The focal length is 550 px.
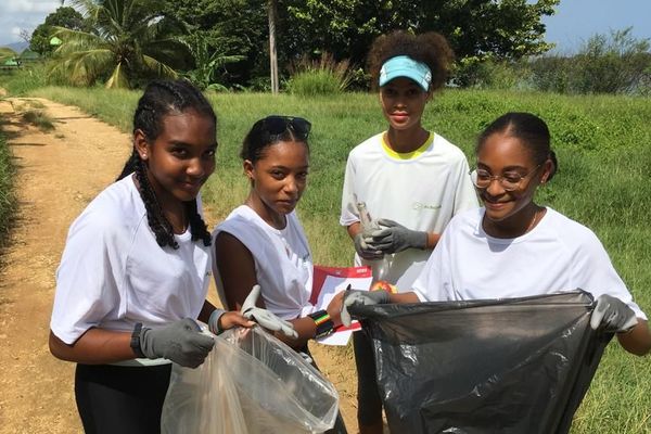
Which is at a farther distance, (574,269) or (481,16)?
(481,16)

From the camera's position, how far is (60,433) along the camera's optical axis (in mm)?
2895

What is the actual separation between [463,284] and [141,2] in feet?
82.0

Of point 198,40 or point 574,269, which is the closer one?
point 574,269

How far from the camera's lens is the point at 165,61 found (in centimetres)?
2438

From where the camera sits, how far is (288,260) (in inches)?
69.4

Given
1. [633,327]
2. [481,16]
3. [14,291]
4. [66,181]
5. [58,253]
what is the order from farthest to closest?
[481,16] → [66,181] → [58,253] → [14,291] → [633,327]

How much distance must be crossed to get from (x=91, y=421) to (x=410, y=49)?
1.66m

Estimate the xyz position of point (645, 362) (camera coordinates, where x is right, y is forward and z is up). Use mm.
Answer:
(1664, 2846, -760)

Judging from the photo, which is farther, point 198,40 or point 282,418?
point 198,40

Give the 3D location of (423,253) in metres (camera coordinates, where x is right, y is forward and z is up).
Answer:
(0.39, 2.16, -0.14)

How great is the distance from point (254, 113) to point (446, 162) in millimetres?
10719

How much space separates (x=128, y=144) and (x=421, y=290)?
9.79 m

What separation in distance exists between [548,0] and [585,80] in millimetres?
3619

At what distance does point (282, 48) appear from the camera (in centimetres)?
2544

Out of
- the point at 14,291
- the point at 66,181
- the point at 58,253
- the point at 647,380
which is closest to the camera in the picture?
the point at 647,380

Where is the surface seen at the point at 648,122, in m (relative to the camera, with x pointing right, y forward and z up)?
(5.94, 10.06, 1.75)

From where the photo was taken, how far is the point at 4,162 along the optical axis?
7551 millimetres

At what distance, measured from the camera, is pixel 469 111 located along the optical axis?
458 inches

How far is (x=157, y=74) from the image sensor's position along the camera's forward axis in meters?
23.8

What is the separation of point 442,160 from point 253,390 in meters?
1.10

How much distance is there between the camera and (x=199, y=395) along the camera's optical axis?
1513mm

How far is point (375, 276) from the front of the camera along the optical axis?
2.26 m
